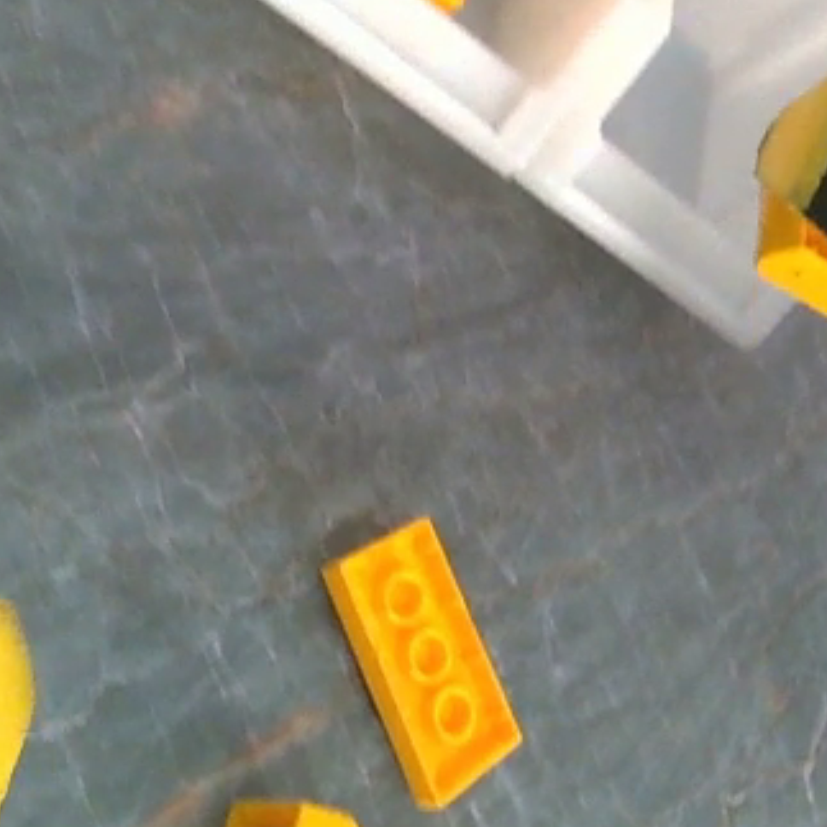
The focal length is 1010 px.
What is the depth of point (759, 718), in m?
0.349
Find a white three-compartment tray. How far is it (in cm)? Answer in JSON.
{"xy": [618, 65], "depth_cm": 31.8}
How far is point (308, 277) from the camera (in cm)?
29.3
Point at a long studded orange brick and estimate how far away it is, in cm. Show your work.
Pixel: (400, 605)
Opposite edges: (375, 544), (475, 783)
Span in the image = sqrt((475 - 375)^2 + (783 - 544)^2) = 259 px
Real span: about 6.4 cm
Depth = focal length * real span / span in the image = 1010 * 6.4 / 259 = 25.0 cm
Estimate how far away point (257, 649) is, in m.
0.243
